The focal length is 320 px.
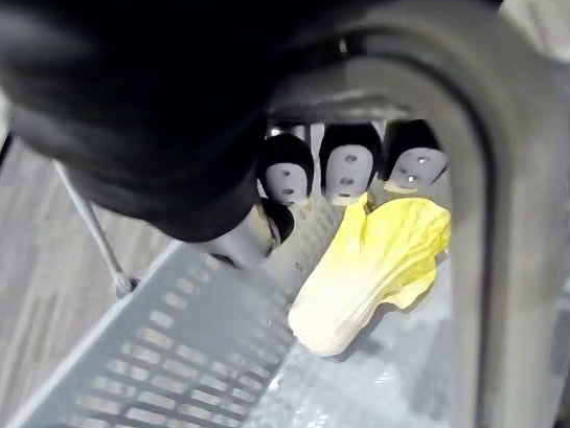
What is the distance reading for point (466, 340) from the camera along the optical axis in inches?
2.64

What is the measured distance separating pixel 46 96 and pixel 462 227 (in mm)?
75

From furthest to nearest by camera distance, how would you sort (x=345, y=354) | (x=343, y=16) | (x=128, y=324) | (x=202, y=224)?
1. (x=345, y=354)
2. (x=128, y=324)
3. (x=202, y=224)
4. (x=343, y=16)

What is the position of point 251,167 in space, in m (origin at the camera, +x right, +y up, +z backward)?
(-0.008, 0.011, -0.076)

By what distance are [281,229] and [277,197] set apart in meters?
0.016

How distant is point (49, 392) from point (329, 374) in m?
0.229

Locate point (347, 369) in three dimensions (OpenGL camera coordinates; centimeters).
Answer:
(6.2, -15.3, -30.8)

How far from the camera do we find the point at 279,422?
1.020ft

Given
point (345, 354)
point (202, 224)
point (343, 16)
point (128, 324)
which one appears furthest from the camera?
point (345, 354)

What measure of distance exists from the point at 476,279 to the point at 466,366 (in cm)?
2.2

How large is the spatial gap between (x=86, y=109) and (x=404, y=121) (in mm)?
81

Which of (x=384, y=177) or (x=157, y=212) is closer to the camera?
(x=157, y=212)

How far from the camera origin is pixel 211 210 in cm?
7.7

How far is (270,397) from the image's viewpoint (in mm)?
326

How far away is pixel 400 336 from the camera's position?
0.301 metres

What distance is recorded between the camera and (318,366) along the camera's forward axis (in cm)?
32.2

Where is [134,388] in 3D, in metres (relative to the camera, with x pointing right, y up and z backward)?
(-0.113, -0.132, -0.239)

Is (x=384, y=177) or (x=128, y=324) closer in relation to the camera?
(x=384, y=177)

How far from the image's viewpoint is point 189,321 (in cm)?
26.3

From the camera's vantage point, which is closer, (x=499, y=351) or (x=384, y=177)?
(x=499, y=351)

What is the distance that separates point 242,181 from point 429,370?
28.1 centimetres

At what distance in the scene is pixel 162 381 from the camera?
0.253 metres

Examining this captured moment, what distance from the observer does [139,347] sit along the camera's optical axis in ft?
0.781
